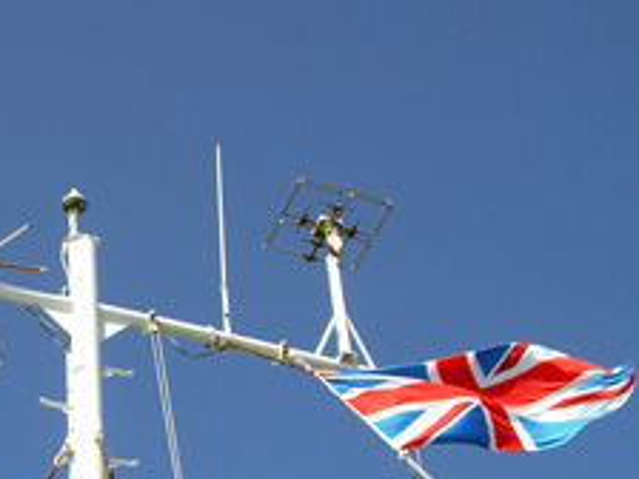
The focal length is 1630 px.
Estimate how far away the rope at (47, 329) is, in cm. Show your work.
Edges: (25, 305), (67, 348)
Real size ≈ 32.6 cm
Apparent size = √((67 - 25)² + (348 - 305)²) = 60 px
Depth = focal length × real size / apparent size = 1630 × 32.6 / 60 = 885.6 cm
